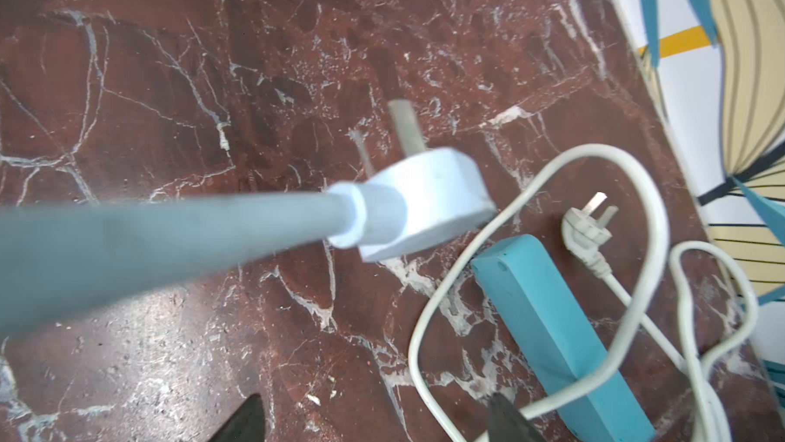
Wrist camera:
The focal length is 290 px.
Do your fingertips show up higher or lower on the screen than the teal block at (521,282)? lower
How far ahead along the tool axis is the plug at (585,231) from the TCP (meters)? ~0.152 m
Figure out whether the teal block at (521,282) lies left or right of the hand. right
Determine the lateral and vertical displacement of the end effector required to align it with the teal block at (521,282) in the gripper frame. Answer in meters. right 0.098 m, down 0.023 m
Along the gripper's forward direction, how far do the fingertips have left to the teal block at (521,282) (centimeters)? ~10.2 cm
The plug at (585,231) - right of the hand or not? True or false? true
